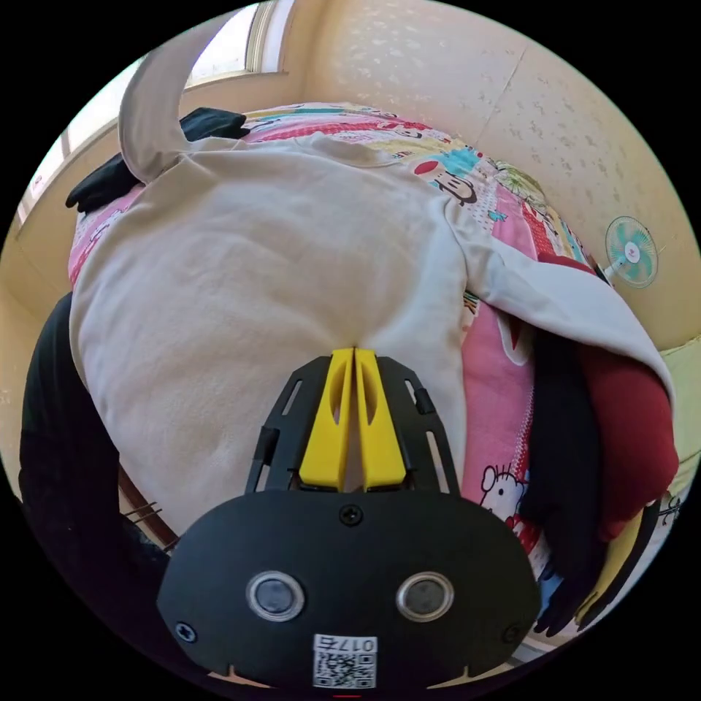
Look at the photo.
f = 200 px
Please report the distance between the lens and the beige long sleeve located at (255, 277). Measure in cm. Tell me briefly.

I'd say 14.0 centimetres.

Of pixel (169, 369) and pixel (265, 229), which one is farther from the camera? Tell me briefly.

I think pixel (265, 229).

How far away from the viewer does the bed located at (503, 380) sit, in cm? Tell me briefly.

Roughly 16.3 centimetres from the viewpoint.

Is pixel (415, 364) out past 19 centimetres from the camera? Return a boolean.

False

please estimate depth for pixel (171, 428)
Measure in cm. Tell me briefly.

Pixel (171, 428) sits about 9.4 centimetres away.

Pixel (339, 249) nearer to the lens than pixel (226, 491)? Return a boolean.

False

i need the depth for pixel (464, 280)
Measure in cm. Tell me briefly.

The depth is 18.9 centimetres.

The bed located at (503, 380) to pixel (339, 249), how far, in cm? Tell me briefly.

They're about 19.6 centimetres apart.

